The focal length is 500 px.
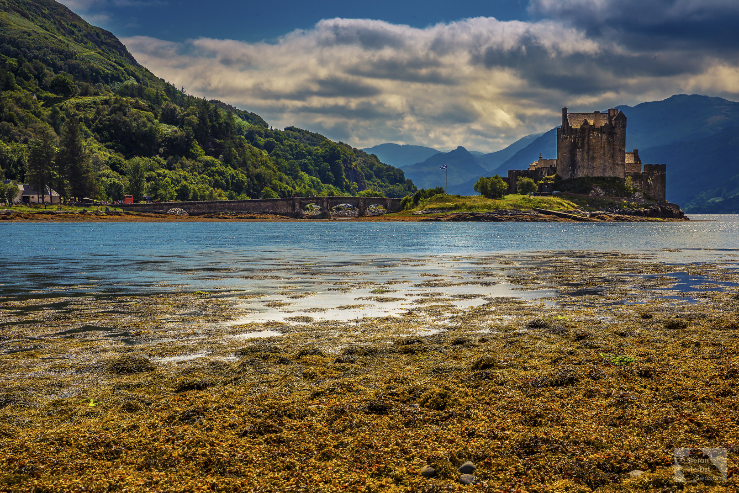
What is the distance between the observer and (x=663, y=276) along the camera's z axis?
26484 millimetres

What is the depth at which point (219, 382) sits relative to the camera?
9.02 m

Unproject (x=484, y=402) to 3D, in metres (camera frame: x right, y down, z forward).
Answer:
(1.82, 2.47, 7.82)

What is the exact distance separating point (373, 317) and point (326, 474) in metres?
9.81

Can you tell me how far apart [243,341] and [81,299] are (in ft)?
33.0

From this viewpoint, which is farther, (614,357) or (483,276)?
(483,276)

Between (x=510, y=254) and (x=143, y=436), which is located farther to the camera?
(x=510, y=254)

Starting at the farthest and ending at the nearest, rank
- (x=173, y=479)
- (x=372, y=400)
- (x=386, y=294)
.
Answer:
(x=386, y=294), (x=372, y=400), (x=173, y=479)

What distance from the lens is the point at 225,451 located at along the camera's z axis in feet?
20.9

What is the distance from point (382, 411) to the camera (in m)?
7.57

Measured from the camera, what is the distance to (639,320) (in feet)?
47.8

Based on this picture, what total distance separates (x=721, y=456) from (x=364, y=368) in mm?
5843

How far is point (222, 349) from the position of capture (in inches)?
454

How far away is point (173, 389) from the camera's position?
870 centimetres

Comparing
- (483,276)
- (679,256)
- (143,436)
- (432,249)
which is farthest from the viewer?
(432,249)

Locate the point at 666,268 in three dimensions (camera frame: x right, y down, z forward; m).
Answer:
(18.52, 1.38, 30.94)

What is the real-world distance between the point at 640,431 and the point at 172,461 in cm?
608

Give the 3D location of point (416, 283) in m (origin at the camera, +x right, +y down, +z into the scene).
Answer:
(2.35, 1.82, 24.61)

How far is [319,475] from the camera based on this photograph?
576 cm

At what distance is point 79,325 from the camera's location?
14188 millimetres

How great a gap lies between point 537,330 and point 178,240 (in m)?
59.9

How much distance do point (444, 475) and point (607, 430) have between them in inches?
98.2
